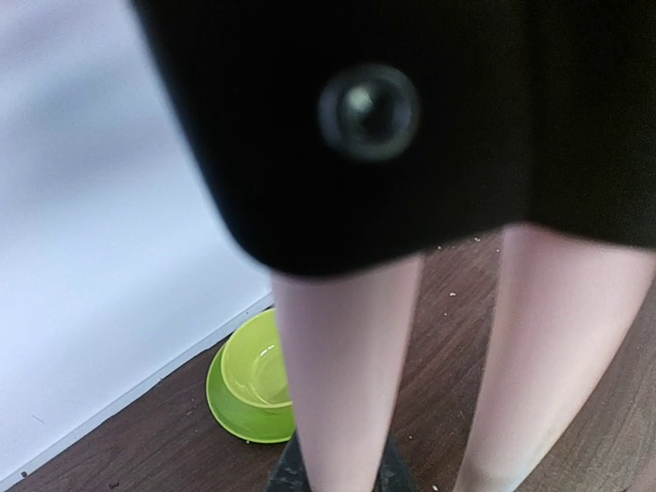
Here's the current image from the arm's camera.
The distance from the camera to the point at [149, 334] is 36.4 centimeters.
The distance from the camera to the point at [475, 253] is 44.1 centimeters.
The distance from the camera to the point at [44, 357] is 27.7 centimeters.
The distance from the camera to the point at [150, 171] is 30.1 centimeters.
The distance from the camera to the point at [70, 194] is 25.3 centimeters.
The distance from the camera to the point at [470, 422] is 27.7 centimeters.
